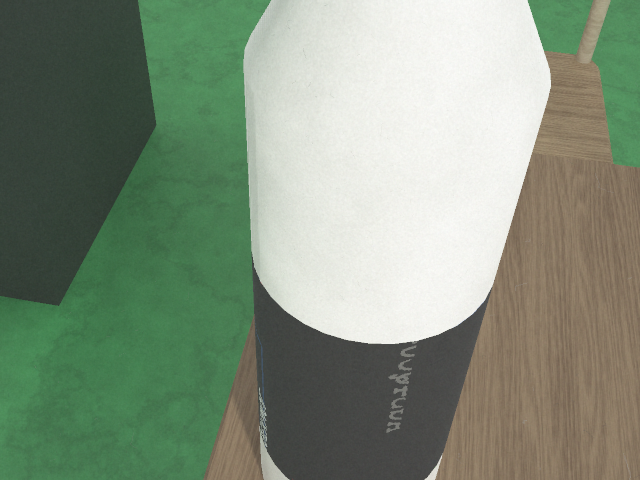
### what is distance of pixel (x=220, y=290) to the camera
1.611m

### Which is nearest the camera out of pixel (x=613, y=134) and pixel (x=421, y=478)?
pixel (x=421, y=478)

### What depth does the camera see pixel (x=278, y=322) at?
0.265m

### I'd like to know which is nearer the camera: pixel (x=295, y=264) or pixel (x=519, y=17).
pixel (x=519, y=17)

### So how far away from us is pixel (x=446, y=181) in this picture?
0.200m

